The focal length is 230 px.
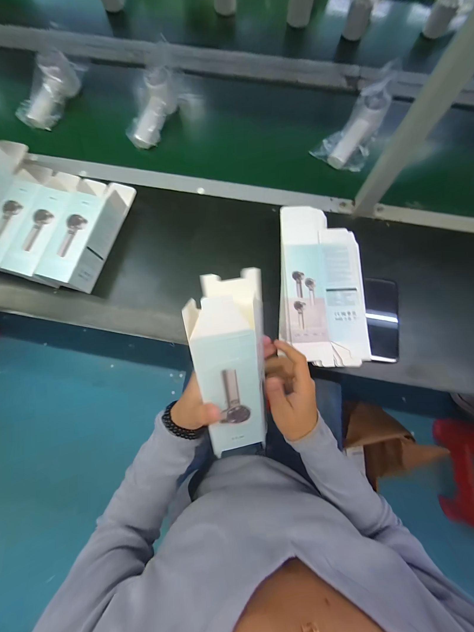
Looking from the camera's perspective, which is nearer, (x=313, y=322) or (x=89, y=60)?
(x=313, y=322)

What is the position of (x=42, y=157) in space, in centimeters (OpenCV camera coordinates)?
(-42.5, -34.5, 50.4)

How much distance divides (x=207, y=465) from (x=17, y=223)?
53.7cm

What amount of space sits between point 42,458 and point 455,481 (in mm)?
2077

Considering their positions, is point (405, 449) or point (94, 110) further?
point (405, 449)

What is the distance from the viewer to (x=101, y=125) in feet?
1.98

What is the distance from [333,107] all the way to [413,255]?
1.380 feet

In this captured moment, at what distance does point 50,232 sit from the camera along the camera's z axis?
389mm

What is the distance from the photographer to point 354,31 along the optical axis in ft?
1.97

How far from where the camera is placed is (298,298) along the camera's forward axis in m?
0.36

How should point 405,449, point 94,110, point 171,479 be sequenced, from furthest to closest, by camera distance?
point 405,449 → point 94,110 → point 171,479

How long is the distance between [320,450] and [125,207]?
529mm

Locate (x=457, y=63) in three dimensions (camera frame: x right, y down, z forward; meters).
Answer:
(0.234, -0.267, 0.245)

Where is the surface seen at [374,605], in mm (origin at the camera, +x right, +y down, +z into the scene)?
(105, 222, 176)

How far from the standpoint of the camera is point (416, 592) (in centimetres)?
18.4

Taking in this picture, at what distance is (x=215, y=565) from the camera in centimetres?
19.2

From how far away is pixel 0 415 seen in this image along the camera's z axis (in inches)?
45.97

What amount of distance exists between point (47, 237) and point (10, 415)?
1359 millimetres

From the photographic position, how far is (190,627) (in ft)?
0.50

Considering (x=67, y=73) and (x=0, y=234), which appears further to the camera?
(x=67, y=73)

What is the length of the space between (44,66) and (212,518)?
880 millimetres

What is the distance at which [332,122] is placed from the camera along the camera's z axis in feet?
1.96

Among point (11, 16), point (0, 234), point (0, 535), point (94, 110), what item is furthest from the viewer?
point (0, 535)
